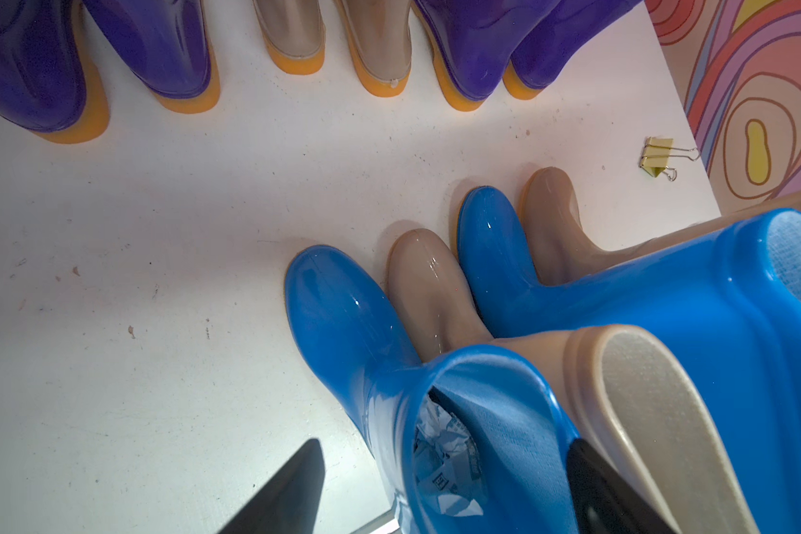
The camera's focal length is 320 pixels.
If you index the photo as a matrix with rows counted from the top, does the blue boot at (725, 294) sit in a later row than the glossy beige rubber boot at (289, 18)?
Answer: yes
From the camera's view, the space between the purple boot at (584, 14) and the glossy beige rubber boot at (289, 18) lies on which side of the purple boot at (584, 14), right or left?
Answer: left
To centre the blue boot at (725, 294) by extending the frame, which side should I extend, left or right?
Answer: right
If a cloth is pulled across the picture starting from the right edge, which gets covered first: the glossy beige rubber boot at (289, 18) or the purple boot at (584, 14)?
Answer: the purple boot
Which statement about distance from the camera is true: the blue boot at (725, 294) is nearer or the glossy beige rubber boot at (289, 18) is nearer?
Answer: the blue boot is nearer
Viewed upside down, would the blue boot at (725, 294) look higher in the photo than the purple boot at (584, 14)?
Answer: yes
